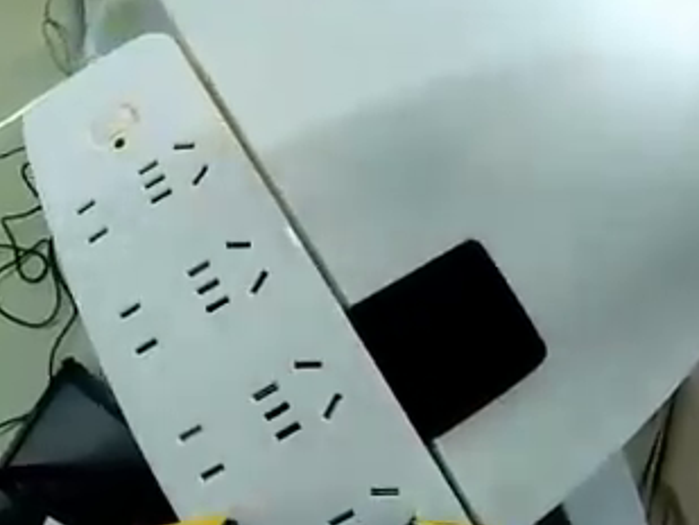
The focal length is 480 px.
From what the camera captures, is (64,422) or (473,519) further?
(64,422)

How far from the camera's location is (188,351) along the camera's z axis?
0.13m

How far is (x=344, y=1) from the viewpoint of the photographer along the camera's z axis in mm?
203

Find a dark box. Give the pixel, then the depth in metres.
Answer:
(66, 485), 0.668 metres

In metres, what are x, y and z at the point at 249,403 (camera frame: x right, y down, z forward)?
(-0.027, 0.039, 0.126)

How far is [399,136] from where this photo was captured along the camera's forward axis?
0.18 m

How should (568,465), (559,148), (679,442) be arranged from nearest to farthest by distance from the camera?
(568,465) < (559,148) < (679,442)

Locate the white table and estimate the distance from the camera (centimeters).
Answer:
(530, 57), 20.6 centimeters

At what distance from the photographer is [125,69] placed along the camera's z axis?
16.1 cm

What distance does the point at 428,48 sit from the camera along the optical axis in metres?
0.20

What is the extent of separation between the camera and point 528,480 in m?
0.14

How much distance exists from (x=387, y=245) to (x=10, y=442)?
97.6 centimetres

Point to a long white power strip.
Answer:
[216, 349]

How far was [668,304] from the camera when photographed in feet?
0.56

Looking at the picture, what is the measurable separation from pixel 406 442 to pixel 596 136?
16.2 cm

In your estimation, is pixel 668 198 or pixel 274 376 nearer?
pixel 274 376

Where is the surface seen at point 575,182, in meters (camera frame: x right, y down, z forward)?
(0.095, -0.035, 0.182)

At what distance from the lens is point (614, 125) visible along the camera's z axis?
19.9cm

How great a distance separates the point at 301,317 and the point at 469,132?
10.4 cm

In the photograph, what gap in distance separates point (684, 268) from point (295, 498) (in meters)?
0.19
